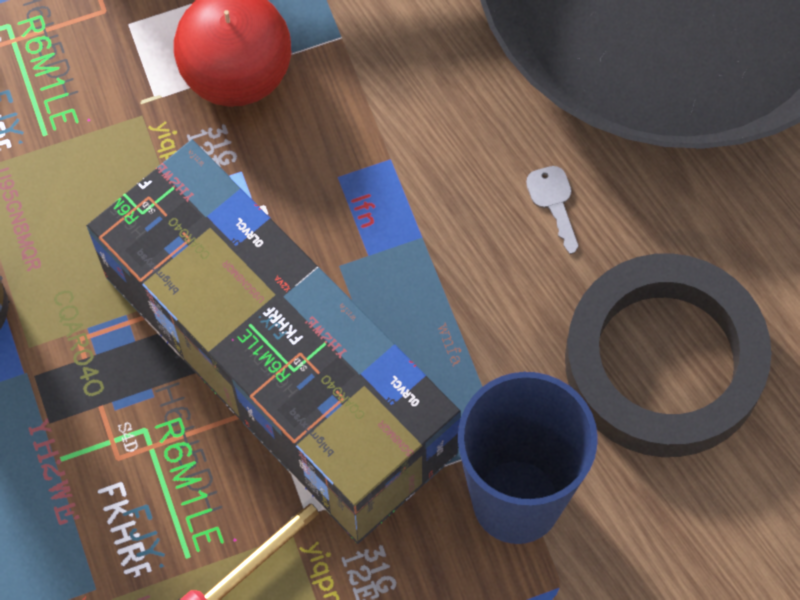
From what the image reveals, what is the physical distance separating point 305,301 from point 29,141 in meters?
0.222

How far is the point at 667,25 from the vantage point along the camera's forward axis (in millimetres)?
1212

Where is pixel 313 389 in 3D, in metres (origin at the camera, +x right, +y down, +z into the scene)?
(-0.044, 0.046, 1.055)

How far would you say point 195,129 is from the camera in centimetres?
119.3

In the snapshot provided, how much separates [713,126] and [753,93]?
3.2 centimetres

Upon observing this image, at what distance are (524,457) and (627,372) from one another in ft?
0.259

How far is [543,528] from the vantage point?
3.523 feet

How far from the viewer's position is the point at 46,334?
1.149 meters

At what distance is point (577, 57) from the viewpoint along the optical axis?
1204mm

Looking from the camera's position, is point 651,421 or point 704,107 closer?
point 651,421

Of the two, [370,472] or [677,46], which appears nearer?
[370,472]

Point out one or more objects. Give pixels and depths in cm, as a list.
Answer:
- cup (525, 453): 110.5 cm
- box (276, 340): 106.5 cm

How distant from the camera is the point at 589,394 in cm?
110.9

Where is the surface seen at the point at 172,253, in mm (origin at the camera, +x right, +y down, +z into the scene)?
(-119, -24, 1083)

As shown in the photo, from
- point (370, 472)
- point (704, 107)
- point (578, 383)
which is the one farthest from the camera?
point (704, 107)

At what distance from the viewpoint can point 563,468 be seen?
1.080 metres

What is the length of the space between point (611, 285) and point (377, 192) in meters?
0.146

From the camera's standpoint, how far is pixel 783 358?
1141 mm
